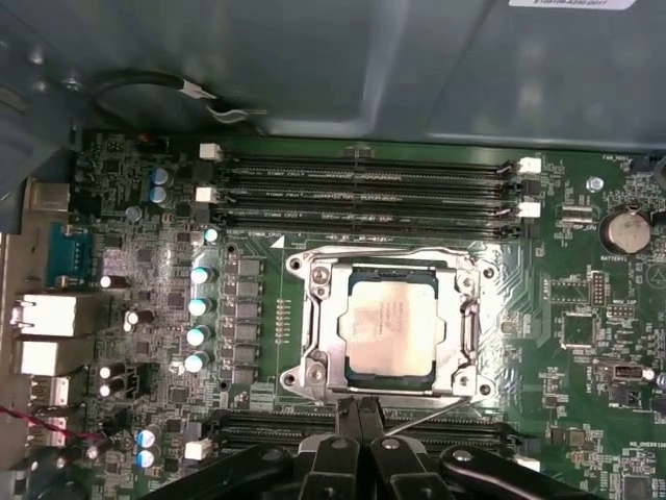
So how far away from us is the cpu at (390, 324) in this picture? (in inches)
About 7.6 inches from the camera.

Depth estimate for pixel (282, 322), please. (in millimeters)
It's about 200 millimeters away.

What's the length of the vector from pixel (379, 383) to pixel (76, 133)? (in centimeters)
About 17.0 centimeters, straight-line.

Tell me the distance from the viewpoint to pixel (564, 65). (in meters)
Roughly 0.131 meters.

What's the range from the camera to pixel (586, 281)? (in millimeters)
201 millimeters, roughly.

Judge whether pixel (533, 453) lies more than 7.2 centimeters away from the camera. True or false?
true

